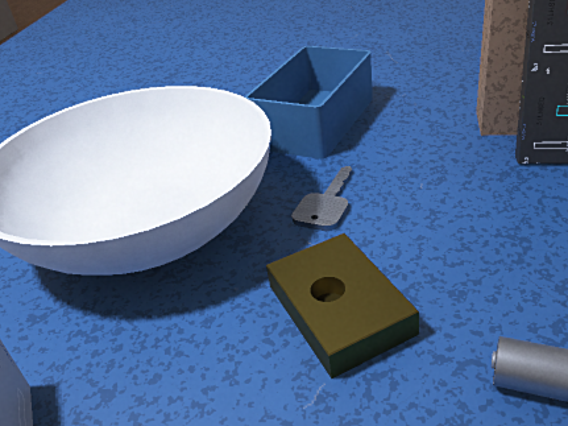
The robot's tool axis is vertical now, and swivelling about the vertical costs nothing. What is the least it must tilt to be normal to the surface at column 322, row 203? 0 degrees
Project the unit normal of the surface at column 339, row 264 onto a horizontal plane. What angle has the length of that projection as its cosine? 90 degrees
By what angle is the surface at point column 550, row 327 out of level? 0 degrees
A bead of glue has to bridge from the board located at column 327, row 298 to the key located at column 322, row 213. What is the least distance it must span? 2.1 cm
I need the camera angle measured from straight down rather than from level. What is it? 54 degrees
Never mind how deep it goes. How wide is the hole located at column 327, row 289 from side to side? 1.5 cm
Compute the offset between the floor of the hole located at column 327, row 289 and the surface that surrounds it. 1.0 cm
